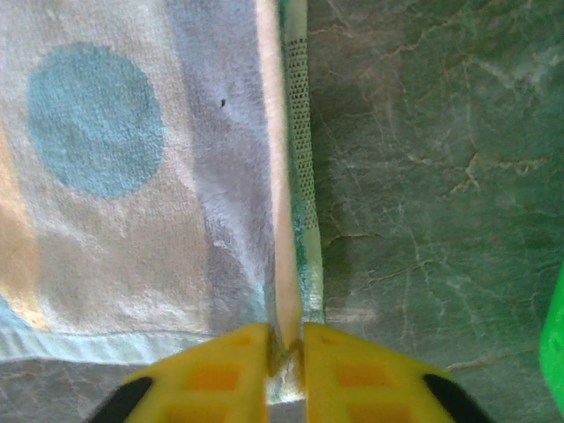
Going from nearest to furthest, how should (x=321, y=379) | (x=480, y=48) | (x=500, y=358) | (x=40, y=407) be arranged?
(x=321, y=379)
(x=480, y=48)
(x=500, y=358)
(x=40, y=407)

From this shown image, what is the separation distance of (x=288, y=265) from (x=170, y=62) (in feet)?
0.23

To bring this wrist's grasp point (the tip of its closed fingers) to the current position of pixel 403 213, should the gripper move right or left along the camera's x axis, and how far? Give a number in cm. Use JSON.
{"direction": "right", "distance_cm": 3.7}

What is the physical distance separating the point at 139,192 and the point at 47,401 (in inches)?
4.21

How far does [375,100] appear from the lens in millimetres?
101

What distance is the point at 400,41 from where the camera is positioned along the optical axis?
0.10 meters

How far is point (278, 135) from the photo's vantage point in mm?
98

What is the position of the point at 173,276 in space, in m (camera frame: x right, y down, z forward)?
(-0.038, 0.023, 0.117)

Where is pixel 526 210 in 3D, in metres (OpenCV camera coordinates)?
(0.073, 0.000, 0.104)

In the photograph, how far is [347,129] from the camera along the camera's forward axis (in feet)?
0.34

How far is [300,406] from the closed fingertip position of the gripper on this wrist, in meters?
0.05

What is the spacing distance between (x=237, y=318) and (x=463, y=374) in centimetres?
8.2

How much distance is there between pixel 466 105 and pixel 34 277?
15.2cm

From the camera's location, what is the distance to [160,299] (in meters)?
0.12

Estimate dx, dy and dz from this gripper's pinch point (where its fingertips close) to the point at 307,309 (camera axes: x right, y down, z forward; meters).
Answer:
(0.007, -0.001, 0.023)

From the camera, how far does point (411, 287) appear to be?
0.11 meters

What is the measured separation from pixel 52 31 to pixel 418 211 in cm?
12.1

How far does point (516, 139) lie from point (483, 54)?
0.03 m

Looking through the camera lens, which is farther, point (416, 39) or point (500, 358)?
point (500, 358)

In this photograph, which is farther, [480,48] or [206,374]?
[480,48]

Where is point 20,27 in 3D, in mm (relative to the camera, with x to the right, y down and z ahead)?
(-77, -52, 99)

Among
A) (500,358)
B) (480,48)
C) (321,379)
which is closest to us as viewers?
(321,379)

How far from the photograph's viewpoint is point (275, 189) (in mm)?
101

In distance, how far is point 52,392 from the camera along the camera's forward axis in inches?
5.60

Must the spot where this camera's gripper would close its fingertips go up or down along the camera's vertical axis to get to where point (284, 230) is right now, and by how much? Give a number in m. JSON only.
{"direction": "up", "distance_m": 0.029}

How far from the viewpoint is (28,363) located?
13.9 cm

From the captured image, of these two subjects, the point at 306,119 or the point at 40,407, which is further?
the point at 40,407
